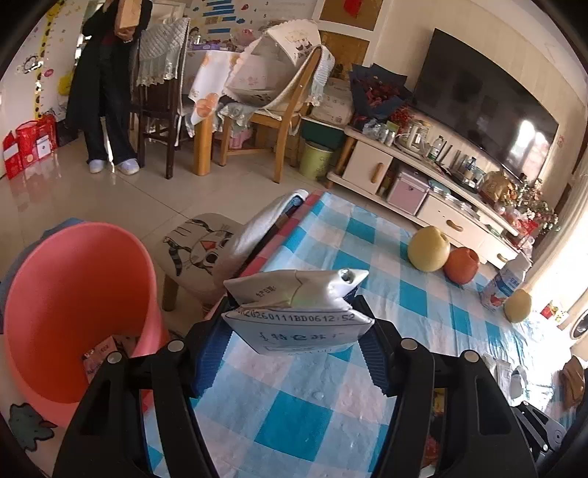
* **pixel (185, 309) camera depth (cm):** 64.2
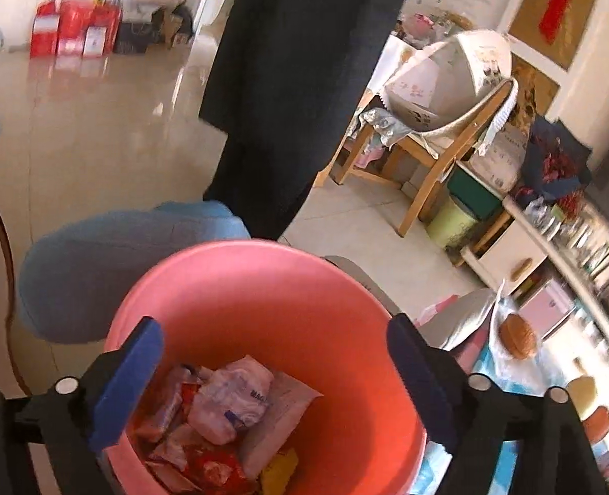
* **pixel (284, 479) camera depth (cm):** 23.7
